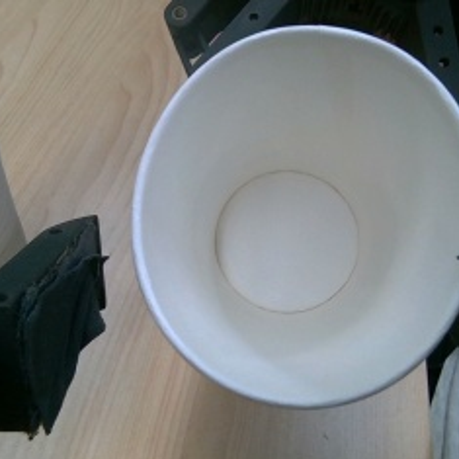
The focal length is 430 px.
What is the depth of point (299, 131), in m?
0.120
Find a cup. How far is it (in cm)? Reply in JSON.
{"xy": [307, 208], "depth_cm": 13.5}
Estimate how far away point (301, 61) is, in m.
0.100
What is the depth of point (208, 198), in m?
0.125
